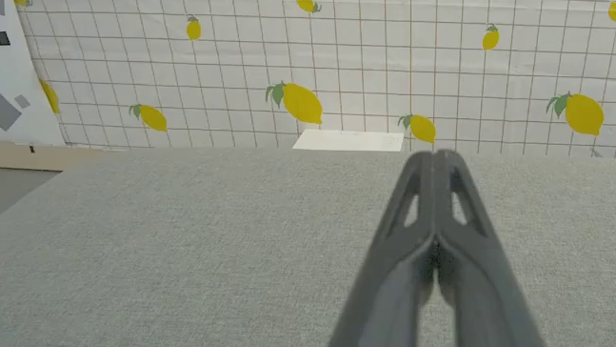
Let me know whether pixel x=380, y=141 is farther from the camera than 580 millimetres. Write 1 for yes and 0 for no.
1
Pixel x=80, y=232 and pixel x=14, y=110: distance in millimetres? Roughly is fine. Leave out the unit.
1011
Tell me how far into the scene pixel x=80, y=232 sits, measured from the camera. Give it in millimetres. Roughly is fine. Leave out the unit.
419
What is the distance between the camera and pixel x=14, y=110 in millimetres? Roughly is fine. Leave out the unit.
1267
